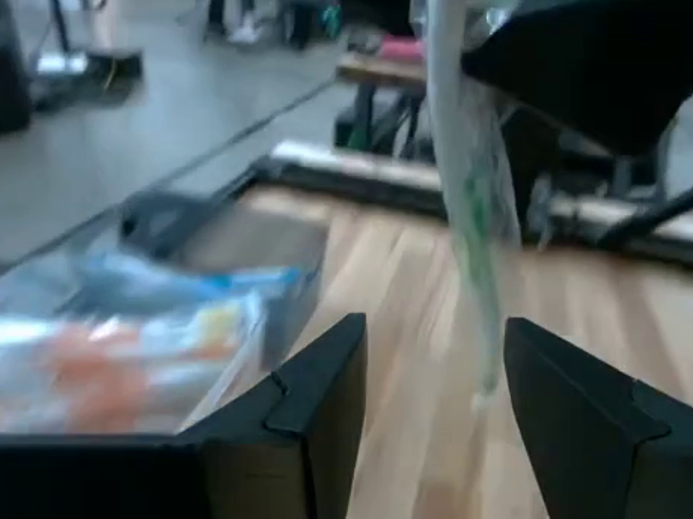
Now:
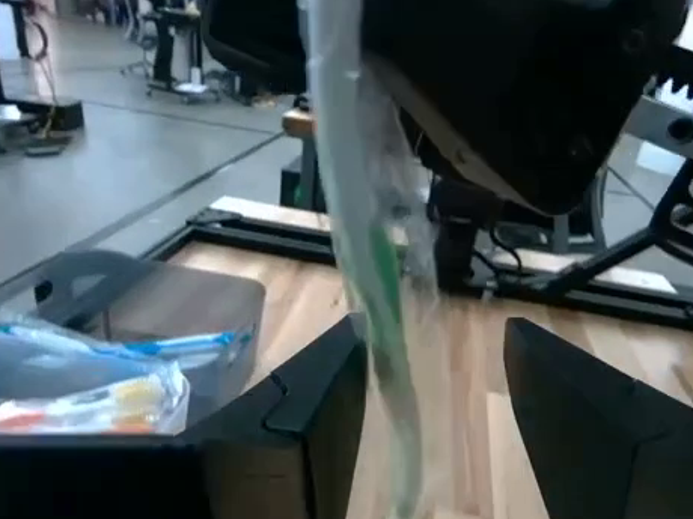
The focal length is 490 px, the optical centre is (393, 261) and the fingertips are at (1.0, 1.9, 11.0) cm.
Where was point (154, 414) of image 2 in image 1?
[232, 340]
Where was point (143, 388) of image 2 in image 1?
[223, 316]
